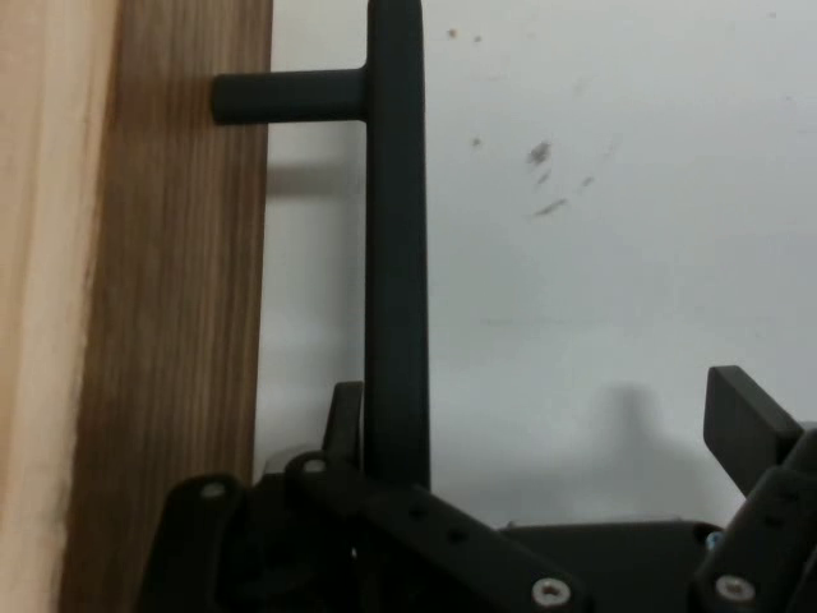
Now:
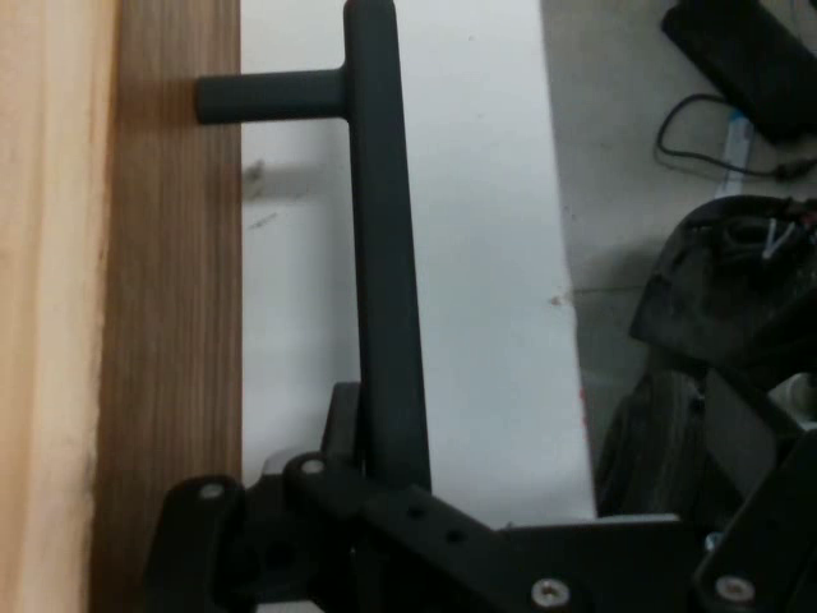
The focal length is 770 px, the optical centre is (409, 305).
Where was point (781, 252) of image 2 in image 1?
out of view
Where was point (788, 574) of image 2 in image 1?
on the gripper
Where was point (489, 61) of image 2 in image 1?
[796, 49]
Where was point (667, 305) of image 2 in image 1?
out of view
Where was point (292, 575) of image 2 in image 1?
moved
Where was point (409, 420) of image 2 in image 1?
moved
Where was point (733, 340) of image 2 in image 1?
out of view
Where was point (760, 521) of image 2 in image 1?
on the gripper
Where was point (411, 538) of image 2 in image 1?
on the gripper
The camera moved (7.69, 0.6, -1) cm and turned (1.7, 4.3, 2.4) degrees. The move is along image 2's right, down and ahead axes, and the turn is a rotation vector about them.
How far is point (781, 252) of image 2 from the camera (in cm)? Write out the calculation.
Same point in image 1: out of view, so can't triangulate
Estimated depth ≈ 63.7 cm
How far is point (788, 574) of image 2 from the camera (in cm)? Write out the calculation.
Same point in image 1: it moves with the camera, so can't triangulate
Estimated depth ≈ 9.6 cm
